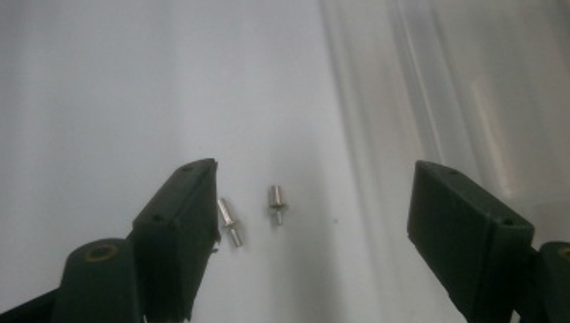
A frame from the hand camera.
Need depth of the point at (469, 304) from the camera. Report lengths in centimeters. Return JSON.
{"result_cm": 7.4}
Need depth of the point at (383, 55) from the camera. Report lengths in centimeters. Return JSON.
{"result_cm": 17.4}
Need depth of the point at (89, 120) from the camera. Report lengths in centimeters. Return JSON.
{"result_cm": 15.3}
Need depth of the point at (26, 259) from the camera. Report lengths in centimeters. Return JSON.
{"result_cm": 13.8}
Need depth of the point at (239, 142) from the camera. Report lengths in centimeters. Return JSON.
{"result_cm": 15.7}
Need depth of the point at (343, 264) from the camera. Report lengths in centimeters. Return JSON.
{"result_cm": 14.7}
